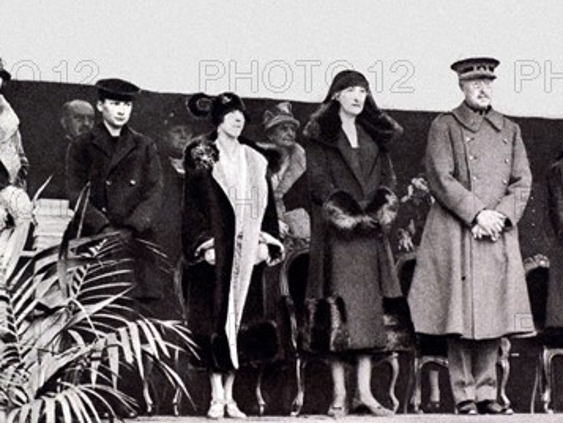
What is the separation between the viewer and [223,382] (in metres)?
7.43

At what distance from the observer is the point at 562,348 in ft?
25.9

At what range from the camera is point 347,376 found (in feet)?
25.0

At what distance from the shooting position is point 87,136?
24.7 feet

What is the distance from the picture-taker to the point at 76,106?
753 cm

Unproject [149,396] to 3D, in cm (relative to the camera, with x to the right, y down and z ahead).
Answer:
(-67, 94, 731)

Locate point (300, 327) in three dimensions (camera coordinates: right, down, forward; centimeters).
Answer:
(10, 61, 760)

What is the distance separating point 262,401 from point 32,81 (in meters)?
2.03

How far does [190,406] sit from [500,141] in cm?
224

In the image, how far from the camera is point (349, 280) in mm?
7616

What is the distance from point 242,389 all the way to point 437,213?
1.44m

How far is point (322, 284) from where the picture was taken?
25.0 feet

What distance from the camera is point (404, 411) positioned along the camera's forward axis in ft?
25.1

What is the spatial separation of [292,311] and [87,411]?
4.10 feet

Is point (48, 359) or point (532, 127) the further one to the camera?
point (532, 127)

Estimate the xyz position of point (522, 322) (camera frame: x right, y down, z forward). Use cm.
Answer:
(131, 60, 775)

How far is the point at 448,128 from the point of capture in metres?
7.89

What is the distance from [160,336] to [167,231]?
0.72 meters

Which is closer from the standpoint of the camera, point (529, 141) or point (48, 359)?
point (48, 359)

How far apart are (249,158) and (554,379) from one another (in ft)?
6.80
